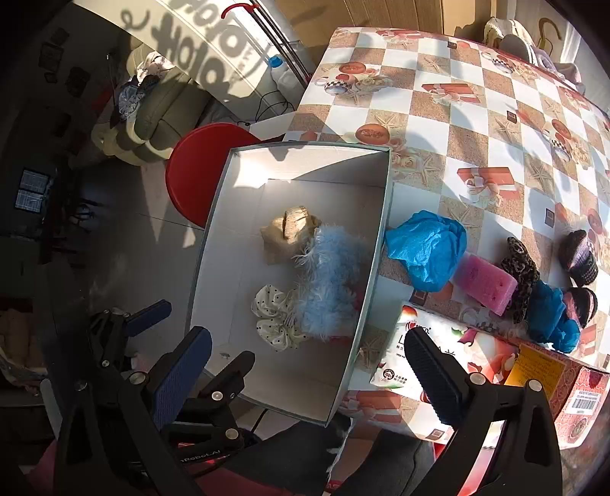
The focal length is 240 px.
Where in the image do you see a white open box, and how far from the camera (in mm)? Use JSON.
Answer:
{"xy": [214, 244], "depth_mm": 286}

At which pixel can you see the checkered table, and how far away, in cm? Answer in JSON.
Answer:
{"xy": [477, 126], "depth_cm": 24.3}

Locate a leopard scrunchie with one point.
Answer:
(520,275)

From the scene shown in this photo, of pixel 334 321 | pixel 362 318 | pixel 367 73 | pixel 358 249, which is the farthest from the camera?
pixel 367 73

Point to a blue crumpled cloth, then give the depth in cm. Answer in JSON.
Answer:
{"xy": [427, 252], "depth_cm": 21.8}

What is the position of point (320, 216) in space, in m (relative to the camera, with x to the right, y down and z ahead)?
(0.018, -0.062, 0.320)

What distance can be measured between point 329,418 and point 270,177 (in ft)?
1.098

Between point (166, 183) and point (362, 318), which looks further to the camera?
point (166, 183)

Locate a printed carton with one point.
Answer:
(564, 385)

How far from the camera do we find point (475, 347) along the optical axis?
178 mm

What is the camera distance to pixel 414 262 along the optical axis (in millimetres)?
226

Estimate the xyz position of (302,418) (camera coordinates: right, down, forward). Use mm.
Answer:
(-5, 158, 199)

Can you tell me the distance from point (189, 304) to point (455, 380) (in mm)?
285

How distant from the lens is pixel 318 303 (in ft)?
0.797

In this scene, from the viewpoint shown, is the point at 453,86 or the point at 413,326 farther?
the point at 453,86

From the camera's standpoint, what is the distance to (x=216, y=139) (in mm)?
547

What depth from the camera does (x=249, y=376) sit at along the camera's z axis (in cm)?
27.0

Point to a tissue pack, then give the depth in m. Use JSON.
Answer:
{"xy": [392, 357], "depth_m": 0.210}

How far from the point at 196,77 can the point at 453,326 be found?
4.063 feet

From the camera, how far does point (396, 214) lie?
285mm

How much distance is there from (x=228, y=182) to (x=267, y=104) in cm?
92.4

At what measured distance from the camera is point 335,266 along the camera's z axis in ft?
0.829

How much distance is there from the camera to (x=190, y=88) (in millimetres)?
902
